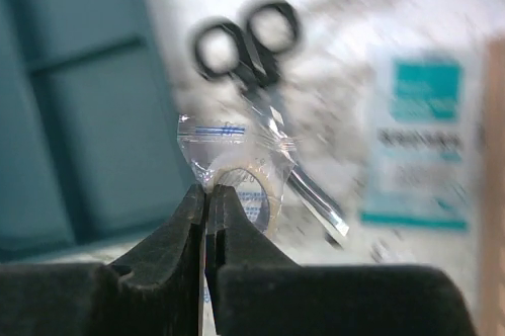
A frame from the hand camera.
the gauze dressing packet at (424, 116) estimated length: 10 cm
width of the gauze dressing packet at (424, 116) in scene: 6 cm
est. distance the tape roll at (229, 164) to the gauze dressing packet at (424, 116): 13 cm
